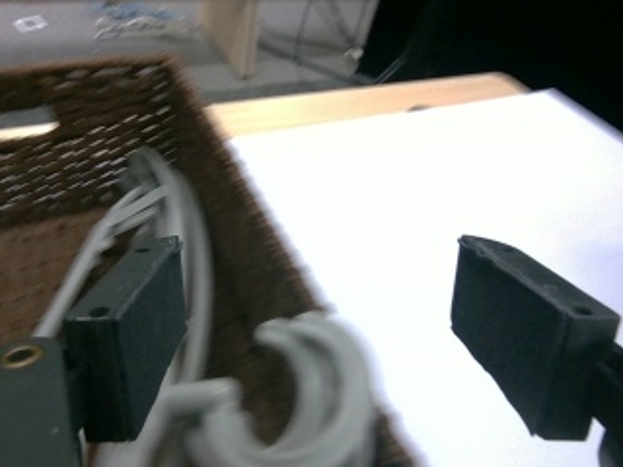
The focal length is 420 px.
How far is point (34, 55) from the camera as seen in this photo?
1.615 metres

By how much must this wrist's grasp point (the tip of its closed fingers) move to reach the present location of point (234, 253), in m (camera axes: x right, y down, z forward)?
(-0.051, 0.005, 0.149)

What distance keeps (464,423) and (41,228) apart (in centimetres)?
33.9

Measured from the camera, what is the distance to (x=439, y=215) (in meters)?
0.435

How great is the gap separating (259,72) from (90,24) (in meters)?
0.815

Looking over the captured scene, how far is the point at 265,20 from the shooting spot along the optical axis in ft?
7.517

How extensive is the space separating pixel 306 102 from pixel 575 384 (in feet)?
1.753

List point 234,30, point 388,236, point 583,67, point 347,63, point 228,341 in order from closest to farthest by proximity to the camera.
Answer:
point 228,341 → point 388,236 → point 583,67 → point 234,30 → point 347,63

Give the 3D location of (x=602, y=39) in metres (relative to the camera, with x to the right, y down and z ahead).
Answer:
(0.700, -0.467, 1.056)

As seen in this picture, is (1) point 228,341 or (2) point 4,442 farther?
(1) point 228,341

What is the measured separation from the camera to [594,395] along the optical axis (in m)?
0.074

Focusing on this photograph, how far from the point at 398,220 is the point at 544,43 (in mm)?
1080

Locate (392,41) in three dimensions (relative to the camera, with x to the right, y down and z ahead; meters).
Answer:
(0.301, -0.722, 1.607)

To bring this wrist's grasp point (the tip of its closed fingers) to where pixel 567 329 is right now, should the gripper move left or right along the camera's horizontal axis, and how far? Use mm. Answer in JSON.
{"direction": "right", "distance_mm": 39}

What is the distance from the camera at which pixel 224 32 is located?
1867 mm

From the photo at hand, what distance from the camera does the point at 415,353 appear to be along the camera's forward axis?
31.9 cm

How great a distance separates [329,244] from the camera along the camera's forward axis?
14.69 inches

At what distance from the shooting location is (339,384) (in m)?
0.162

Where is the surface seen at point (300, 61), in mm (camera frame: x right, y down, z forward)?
(-55, -841, 2059)

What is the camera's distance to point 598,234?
475 millimetres

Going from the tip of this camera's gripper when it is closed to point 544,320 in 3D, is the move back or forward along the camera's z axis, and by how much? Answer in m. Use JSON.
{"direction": "back", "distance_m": 0.037}

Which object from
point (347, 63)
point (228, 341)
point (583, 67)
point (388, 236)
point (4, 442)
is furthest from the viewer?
point (347, 63)

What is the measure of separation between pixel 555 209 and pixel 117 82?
18.25 inches

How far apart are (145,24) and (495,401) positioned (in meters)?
2.187

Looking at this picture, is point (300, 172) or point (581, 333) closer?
point (581, 333)

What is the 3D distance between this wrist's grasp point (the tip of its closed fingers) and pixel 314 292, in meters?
0.079

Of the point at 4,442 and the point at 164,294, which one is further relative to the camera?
the point at 164,294
